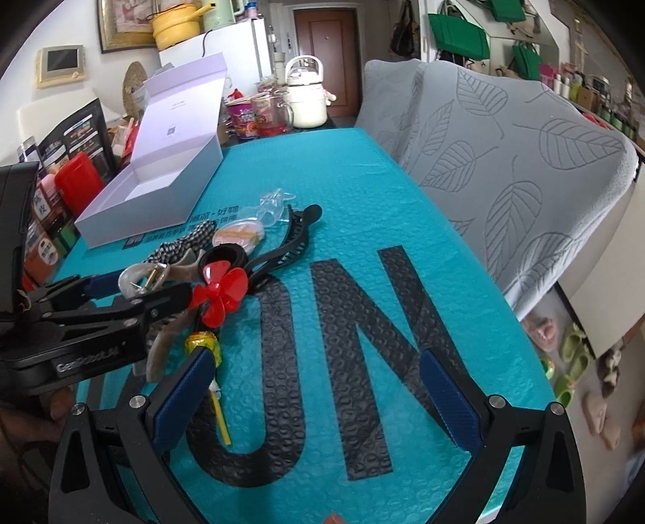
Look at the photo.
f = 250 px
Question: In terms of distance from the camera, does pixel 205,265 exceed pixel 311,388? (Y/N)
Answer: Y

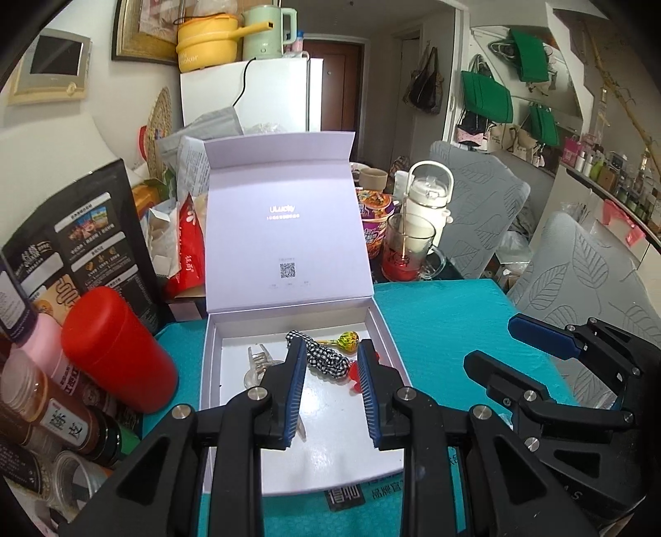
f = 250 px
Question: In terms of distance from the camera, does the red canister @ 115,351 exceed the lollipop @ 345,341? (Y/N)
Answer: N

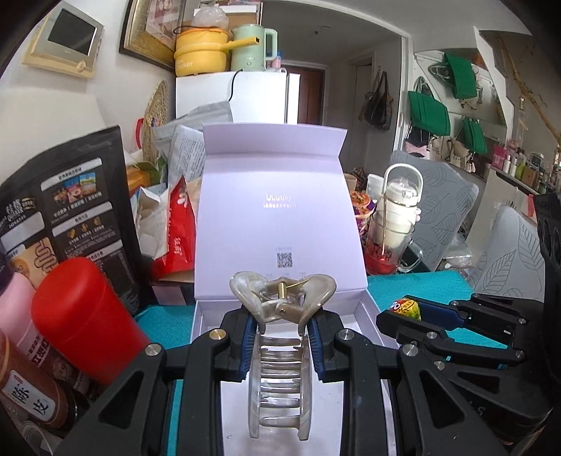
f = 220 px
Question: In terms of distance from the camera, does pixel 303,89 exceed pixel 283,156? (Y/N)
Answer: Y

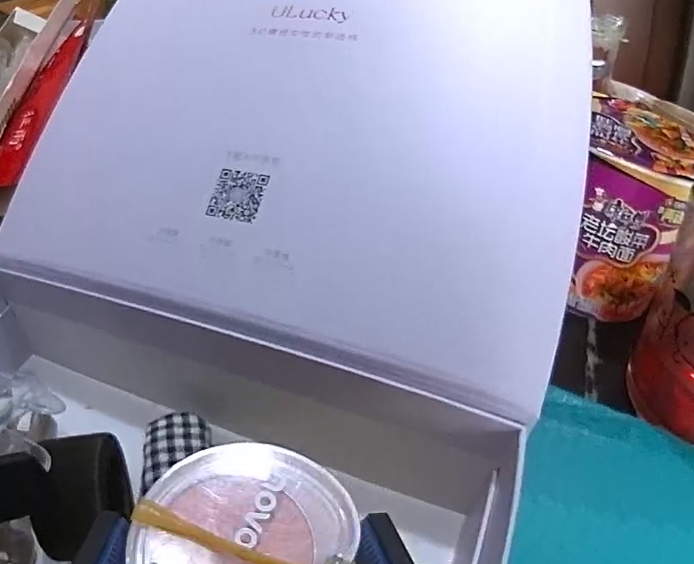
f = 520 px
Question: In terms of distance from the camera, does the open white box @ 503,487 exceed the noodle cup @ 636,204? (Y/N)
Answer: N

